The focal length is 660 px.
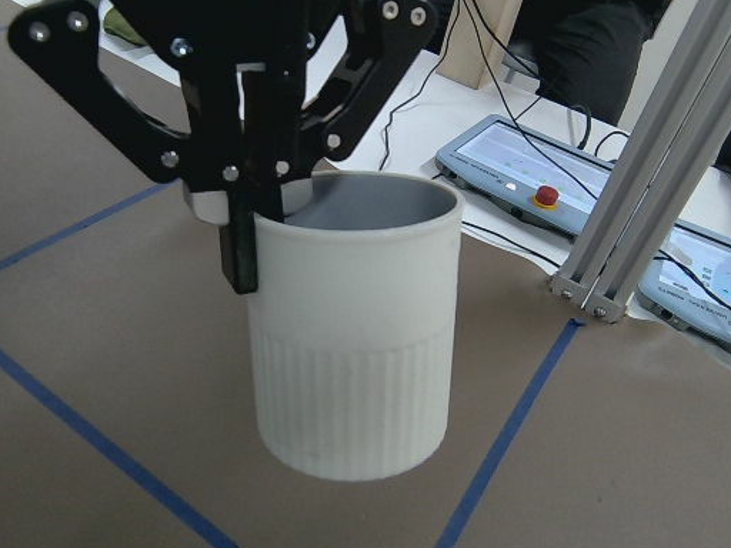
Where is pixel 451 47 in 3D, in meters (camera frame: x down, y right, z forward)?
(-0.428, 0.163, 1.237)

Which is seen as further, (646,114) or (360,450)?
(646,114)

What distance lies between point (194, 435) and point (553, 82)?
1.216m

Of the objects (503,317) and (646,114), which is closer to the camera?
(646,114)

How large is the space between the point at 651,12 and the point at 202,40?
1.608 metres

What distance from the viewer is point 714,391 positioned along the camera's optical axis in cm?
58.0

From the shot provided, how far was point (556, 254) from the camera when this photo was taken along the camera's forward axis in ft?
2.871

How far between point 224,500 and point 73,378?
0.465 ft

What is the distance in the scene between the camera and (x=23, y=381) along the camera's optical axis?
1.470 feet

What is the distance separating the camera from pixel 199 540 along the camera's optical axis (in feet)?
1.284

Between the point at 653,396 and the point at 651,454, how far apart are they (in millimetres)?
64

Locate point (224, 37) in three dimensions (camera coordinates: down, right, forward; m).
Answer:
(-0.074, -0.044, 0.202)

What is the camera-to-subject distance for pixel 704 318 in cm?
78.9

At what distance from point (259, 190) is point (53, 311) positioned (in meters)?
0.343

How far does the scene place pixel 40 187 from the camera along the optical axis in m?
0.610

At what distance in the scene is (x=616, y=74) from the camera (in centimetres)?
137.8

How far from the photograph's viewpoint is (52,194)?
1.990 ft

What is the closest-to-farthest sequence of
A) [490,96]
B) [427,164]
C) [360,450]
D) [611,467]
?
1. [360,450]
2. [611,467]
3. [427,164]
4. [490,96]

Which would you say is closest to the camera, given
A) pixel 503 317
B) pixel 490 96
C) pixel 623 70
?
pixel 503 317

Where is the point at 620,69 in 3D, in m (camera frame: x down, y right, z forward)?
(-0.430, 0.533, 1.386)

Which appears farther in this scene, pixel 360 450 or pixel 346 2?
pixel 360 450

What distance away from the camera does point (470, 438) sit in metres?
0.489

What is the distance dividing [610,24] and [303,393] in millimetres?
1425
